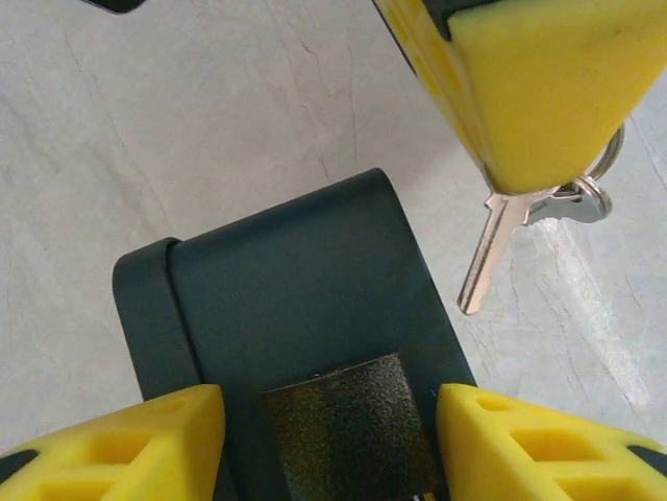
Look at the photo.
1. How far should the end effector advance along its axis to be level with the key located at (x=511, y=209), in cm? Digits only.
0.6
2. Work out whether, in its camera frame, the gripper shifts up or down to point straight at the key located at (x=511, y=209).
up
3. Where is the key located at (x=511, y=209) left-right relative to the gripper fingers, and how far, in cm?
right by 3.5
